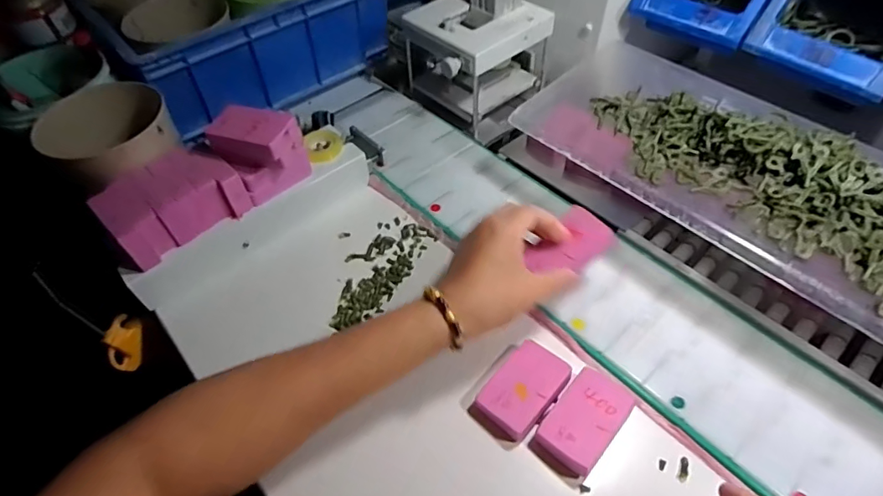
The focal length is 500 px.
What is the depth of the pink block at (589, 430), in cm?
37.5
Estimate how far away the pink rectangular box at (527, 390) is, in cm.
39.3
